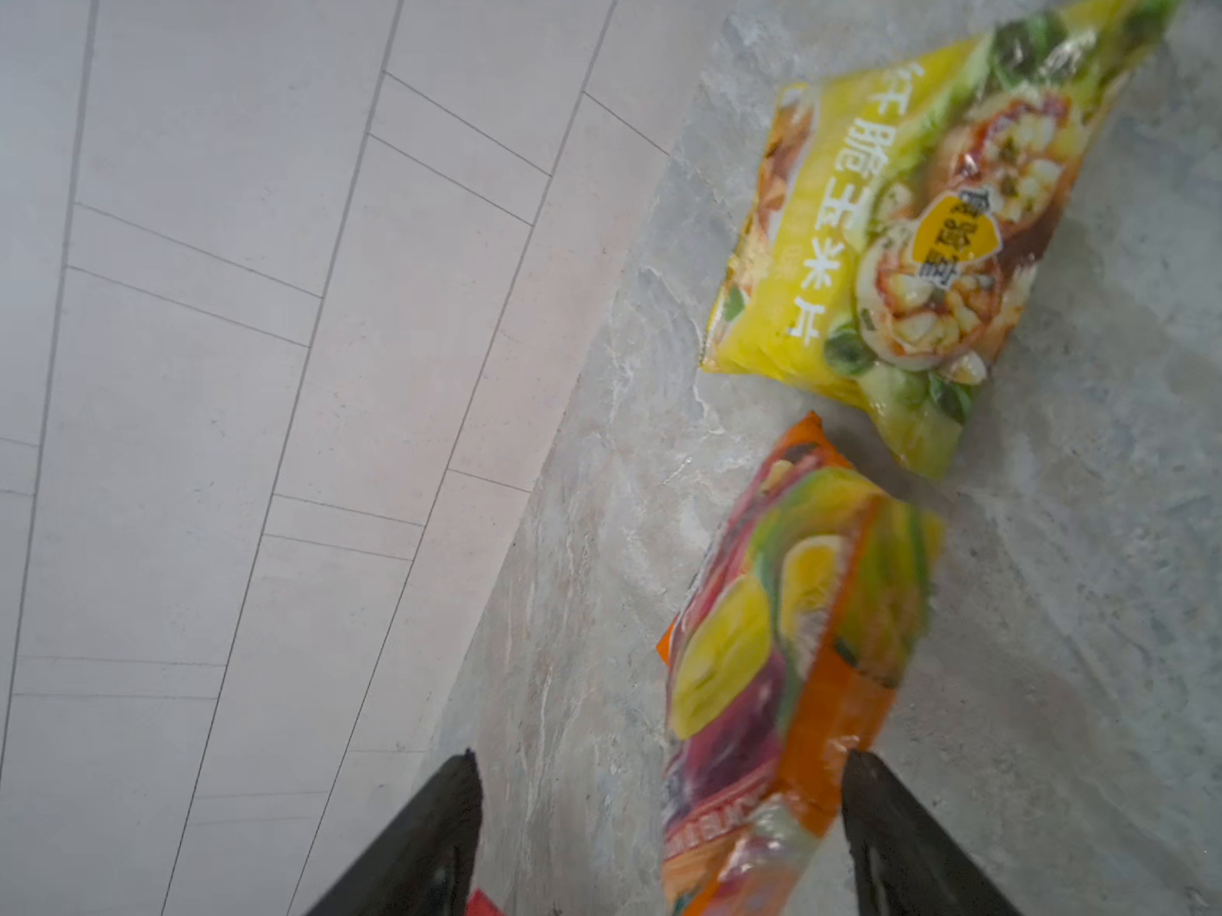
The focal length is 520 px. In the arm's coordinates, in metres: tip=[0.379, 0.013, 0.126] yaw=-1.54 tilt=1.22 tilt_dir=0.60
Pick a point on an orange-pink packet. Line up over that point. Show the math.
Orange-pink packet: at (788, 669)
Where the gripper would land: (970, 768)
Offset right in the picture ~ -0.005 m
Offset up in the picture ~ 0.021 m
Picture right, in the arm's axes = (cos(yaw), sin(yaw)) = (cos(-1.54), sin(-1.54)) = (0.031, -1.000)
Picture up, in the arm's axes = (-sin(yaw), cos(yaw)) = (1.000, 0.031)
Move = offset right * picture right + offset up * picture up = -0.005 * (0.031, -1.000) + 0.021 * (1.000, 0.031) = (0.021, 0.006) m
New position = tip + move = (0.379, 0.013) + (0.021, 0.006) = (0.400, 0.019) m
Length of the move = sqrt(0.021**2 + 0.006**2) = 0.022 m
Lined up before moving (within 0.02 m)? 0.022 >= 0.02, so no
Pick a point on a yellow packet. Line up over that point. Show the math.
Yellow packet: at (908, 248)
Where the gripper would land: (970, 768)
Offset right in the picture ~ 0.035 m (measured in the arm's xy plane; from this camera angle, the point appears left of the landing spot)
Offset up in the picture ~ 0.140 m
Picture right, in the arm's axes = (cos(yaw), sin(yaw)) = (cos(-1.54), sin(-1.54)) = (0.031, -1.000)
Picture up, in the arm's axes = (-sin(yaw), cos(yaw)) = (1.000, 0.031)
Move = offset right * picture right + offset up * picture up = 0.035 * (0.031, -1.000) + 0.140 * (1.000, 0.031) = (0.141, -0.031) m
New position = tip + move = (0.379, 0.013) + (0.141, -0.031) = (0.520, -0.018) m
Length of the move = sqrt(0.141**2 + (-0.031)**2) = 0.144 m
Lined up before moving (within 0.02 m)? 0.144 >= 0.02, so no
